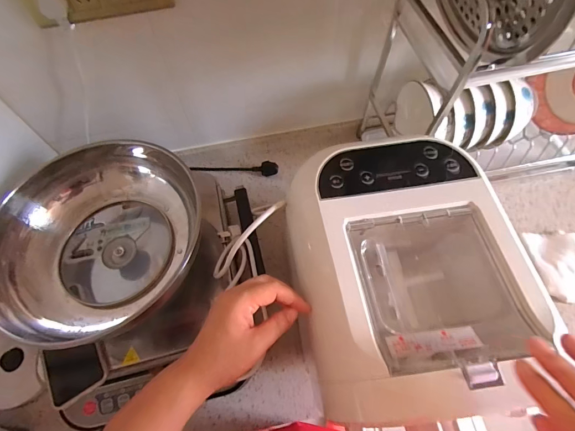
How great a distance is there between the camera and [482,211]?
36.6 centimetres

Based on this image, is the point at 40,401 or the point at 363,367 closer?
the point at 363,367

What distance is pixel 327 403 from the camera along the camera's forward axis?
0.341 metres

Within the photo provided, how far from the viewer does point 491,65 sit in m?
0.385

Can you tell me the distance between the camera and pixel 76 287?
1.596 ft

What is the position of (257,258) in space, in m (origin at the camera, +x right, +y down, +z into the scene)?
(-0.049, 0.065, 0.502)

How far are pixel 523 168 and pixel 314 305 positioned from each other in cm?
55.5

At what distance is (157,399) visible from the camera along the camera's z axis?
0.293 m

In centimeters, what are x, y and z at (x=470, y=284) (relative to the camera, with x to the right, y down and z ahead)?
(22.6, 8.4, 42.5)

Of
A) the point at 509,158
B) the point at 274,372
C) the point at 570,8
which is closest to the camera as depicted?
the point at 570,8

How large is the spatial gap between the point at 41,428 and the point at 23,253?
281 mm

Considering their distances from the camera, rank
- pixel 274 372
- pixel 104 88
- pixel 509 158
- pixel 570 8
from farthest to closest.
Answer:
pixel 509 158 → pixel 274 372 → pixel 104 88 → pixel 570 8

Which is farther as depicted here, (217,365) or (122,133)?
(122,133)

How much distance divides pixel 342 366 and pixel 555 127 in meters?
0.648

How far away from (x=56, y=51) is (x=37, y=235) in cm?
27.2

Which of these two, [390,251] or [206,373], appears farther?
[390,251]

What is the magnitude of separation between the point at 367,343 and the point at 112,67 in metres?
0.511

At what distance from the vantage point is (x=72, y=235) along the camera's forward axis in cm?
50.9

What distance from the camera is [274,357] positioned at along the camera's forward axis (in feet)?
1.890

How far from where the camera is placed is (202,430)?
20.48 inches

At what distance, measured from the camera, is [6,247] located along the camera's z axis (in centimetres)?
41.7

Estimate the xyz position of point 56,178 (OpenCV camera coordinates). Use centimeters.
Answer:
(-35.4, -5.7, 46.7)

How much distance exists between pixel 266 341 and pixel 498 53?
16.02 inches
